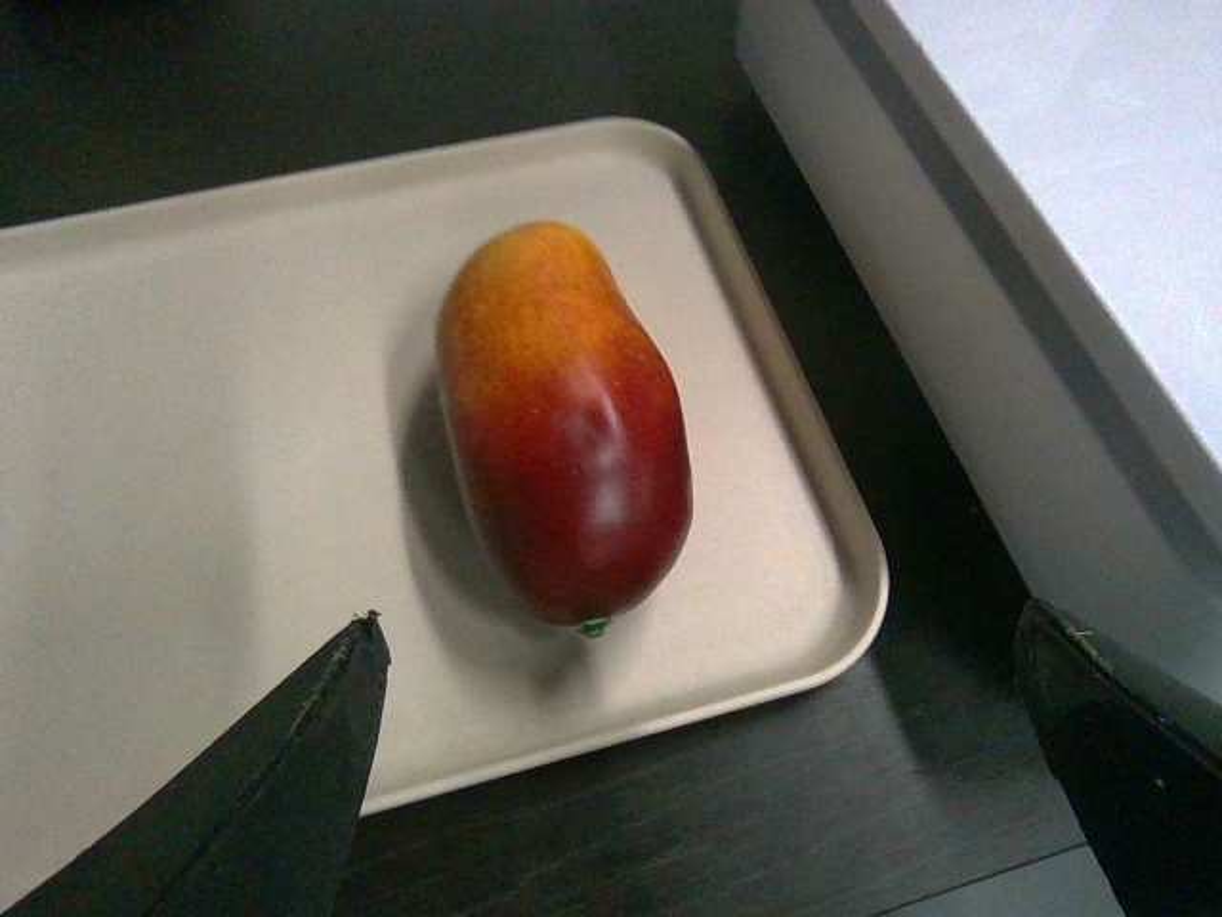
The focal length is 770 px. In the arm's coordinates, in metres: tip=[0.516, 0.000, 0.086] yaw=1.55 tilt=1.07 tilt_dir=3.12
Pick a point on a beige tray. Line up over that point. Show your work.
Beige tray: at (191, 440)
Where the gripper would land: (670, 785)
Error right in the picture ≈ -0.145 m
Error up in the picture ≈ 0.102 m
Picture right, in the arm's axes = (cos(yaw), sin(yaw)) = (cos(1.55), sin(1.55)) = (0.021, 1.000)
Picture up, in the arm's axes = (-sin(yaw), cos(yaw)) = (-1.000, 0.021)
Move = error right * picture right + error up * picture up = -0.145 * (0.021, 1.000) + 0.102 * (-1.000, 0.021) = (-0.105, -0.143) m
Target = tip + move = (0.516, 0.000) + (-0.105, -0.143) = (0.411, -0.143) m
Length of the move = sqrt((-0.105)^2 + (-0.143)^2) = 0.177 m
Lined up to begin with (within 0.02 m)? 0.177 >= 0.02, so no
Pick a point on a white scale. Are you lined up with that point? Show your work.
White scale: at (1072, 247)
Where the gripper would land: (670, 785)
Error right in the picture ≈ 0.085 m
Error up in the picture ≈ 0.089 m
Picture right, in the arm's axes = (cos(yaw), sin(yaw)) = (cos(1.55), sin(1.55)) = (0.021, 1.000)
Picture up, in the arm's axes = (-sin(yaw), cos(yaw)) = (-1.000, 0.021)
Move = error right * picture right + error up * picture up = 0.085 * (0.021, 1.000) + 0.089 * (-1.000, 0.021) = (-0.087, 0.087) m
Target = tip + move = (0.516, 0.000) + (-0.087, 0.087) = (0.429, 0.087) m
Length of the move = sqrt((-0.087)^2 + 0.087^2) = 0.123 m
Lined up (within 0.02 m)? 0.123 >= 0.02, so no
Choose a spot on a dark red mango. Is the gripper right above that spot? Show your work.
Dark red mango: at (568, 432)
Where the gripper would land: (670, 785)
Error right in the picture ≈ -0.022 m
Error up in the picture ≈ 0.068 m
Picture right, in the arm's axes = (cos(yaw), sin(yaw)) = (cos(1.55), sin(1.55)) = (0.021, 1.000)
Picture up, in the arm's axes = (-sin(yaw), cos(yaw)) = (-1.000, 0.021)
Move = error right * picture right + error up * picture up = -0.022 * (0.021, 1.000) + 0.068 * (-1.000, 0.021) = (-0.068, -0.021) m
Target = tip + move = (0.516, 0.000) + (-0.068, -0.021) = (0.448, -0.021) m
Length of the move = sqrt((-0.068)^2 + (-0.021)^2) = 0.071 m
Lined up (within 0.02 m)? 0.071 >= 0.02, so no
